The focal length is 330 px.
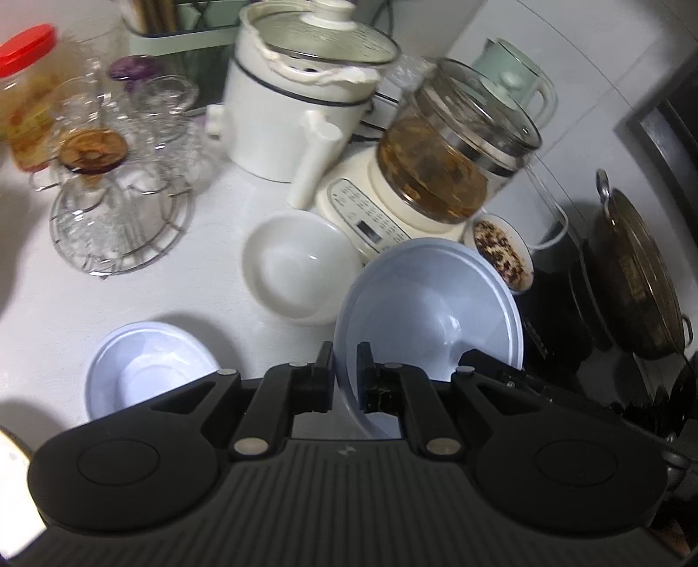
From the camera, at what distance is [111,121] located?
19.4 centimetres

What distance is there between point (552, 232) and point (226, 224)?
69.0cm

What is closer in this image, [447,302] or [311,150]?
[447,302]

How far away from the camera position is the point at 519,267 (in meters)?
0.446

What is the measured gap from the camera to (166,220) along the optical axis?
12.04 inches

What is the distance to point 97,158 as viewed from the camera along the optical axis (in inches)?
6.65

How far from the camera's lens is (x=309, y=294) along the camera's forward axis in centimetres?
34.5

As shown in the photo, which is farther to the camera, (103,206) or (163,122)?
(163,122)

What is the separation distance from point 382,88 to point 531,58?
443mm

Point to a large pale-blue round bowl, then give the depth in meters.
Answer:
(430,319), 0.207 meters

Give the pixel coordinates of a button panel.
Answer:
(369, 216)

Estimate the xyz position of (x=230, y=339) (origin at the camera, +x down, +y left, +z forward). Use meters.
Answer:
(0.062, 0.110, 0.290)

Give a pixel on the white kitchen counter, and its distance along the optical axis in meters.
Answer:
[210,301], 0.298 meters

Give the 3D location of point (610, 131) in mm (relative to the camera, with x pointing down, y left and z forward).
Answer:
(-353, -654, 557)

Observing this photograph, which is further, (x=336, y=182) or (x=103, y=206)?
(x=336, y=182)

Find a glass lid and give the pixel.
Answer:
(320,39)

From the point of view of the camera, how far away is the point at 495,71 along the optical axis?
0.516m

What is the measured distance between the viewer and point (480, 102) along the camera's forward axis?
271 mm

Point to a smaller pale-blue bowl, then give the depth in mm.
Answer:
[148, 367], 245 mm

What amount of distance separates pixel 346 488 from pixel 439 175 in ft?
1.117

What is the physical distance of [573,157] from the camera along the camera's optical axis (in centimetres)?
67.0

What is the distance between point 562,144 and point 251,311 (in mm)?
847

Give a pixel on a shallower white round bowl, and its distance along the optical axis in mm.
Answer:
(297, 266), 355 mm
